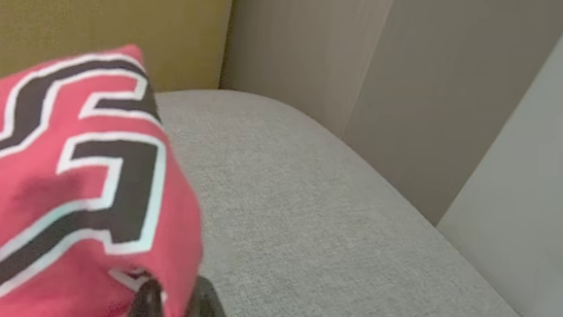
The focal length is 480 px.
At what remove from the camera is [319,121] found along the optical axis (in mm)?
459

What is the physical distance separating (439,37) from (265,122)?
163mm

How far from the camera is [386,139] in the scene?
48.2 cm

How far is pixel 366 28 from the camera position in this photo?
0.404 meters

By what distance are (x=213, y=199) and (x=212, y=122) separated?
94mm

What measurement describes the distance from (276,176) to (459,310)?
0.126 metres

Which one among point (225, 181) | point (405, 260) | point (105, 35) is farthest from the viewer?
point (105, 35)

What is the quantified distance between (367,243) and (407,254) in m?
0.022

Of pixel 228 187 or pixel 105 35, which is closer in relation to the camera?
pixel 228 187

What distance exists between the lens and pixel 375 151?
48.4cm

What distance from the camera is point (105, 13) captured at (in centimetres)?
41.1

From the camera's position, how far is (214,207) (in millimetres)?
268

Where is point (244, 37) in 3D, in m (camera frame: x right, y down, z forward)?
(-0.039, -0.117, 0.507)

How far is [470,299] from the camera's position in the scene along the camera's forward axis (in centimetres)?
25.2

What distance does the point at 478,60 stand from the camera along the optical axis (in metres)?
0.492

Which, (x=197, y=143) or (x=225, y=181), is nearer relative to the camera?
(x=225, y=181)

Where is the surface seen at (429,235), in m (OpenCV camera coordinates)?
(0.082, 0.045, 0.291)

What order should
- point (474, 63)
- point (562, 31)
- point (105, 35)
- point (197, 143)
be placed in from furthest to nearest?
point (562, 31)
point (474, 63)
point (105, 35)
point (197, 143)

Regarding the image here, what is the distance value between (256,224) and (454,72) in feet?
0.945

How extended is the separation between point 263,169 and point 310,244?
0.071 meters

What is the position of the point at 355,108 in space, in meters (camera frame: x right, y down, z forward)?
(0.057, -0.039, 0.430)

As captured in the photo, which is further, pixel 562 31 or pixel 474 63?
pixel 562 31

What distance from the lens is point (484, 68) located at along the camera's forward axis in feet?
1.659
